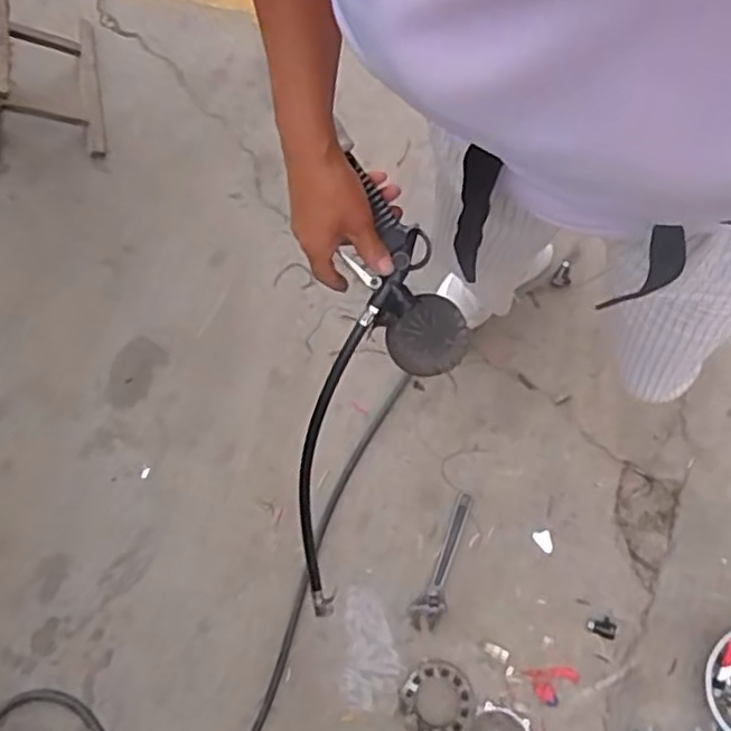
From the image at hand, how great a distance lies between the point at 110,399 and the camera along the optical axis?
1.439 metres

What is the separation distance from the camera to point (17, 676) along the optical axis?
1.358 m

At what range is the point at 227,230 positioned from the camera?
1486 millimetres

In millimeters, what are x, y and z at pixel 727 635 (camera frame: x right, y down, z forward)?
(603, 439, 1217)

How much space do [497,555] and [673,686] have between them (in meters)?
0.350

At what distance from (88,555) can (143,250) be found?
57.4 centimetres

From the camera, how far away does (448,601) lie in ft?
4.305

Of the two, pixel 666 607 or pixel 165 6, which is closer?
pixel 666 607

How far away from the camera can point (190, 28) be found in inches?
61.70

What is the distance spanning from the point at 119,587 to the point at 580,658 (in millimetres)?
805

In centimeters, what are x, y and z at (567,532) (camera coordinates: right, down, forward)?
(36.2, 28.8, 131.0)

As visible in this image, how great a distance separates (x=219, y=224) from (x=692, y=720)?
4.018ft

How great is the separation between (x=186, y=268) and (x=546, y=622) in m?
0.936

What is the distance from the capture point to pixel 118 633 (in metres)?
1.359

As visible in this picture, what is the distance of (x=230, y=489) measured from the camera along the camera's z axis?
1385 mm

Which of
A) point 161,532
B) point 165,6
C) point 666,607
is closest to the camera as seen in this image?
point 666,607

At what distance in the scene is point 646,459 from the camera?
1304 millimetres

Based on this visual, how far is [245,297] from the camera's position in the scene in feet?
4.733

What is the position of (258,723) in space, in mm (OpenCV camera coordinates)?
(-166, 577, 1290)

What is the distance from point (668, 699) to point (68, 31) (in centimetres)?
172.3

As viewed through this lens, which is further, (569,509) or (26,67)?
(26,67)

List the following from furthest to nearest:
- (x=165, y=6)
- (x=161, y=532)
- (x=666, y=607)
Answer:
(x=165, y=6), (x=161, y=532), (x=666, y=607)

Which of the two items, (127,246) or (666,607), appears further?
(127,246)
